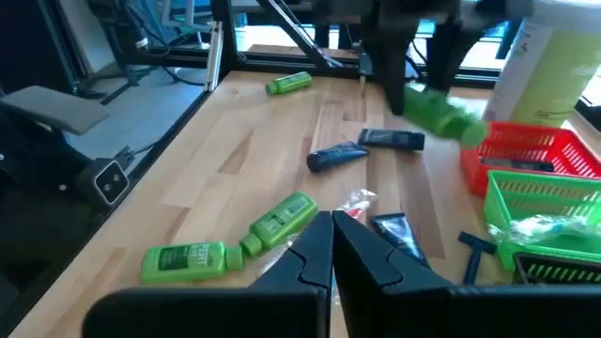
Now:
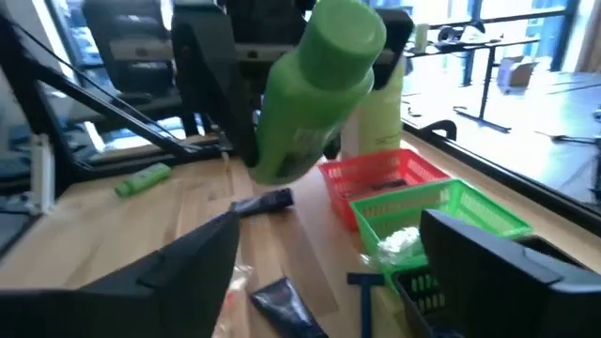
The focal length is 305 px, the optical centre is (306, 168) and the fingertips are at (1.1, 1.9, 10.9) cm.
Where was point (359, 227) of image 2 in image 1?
[487, 195]
